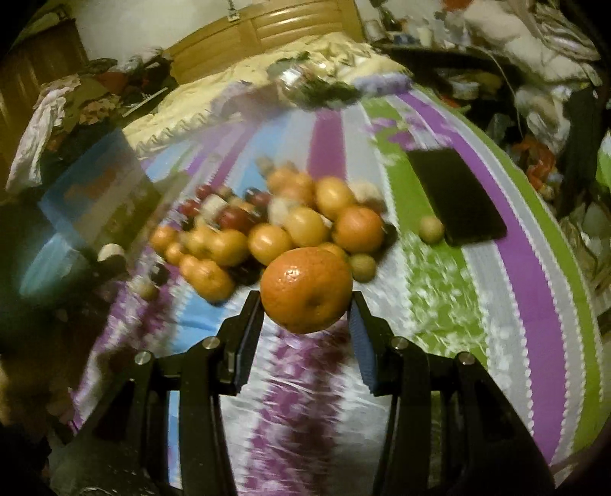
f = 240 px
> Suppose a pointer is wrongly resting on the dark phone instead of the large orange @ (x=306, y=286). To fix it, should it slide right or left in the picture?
left
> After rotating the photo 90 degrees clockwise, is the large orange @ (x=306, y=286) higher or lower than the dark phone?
higher
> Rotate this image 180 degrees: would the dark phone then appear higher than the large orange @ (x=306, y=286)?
no
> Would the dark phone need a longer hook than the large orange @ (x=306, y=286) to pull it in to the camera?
yes
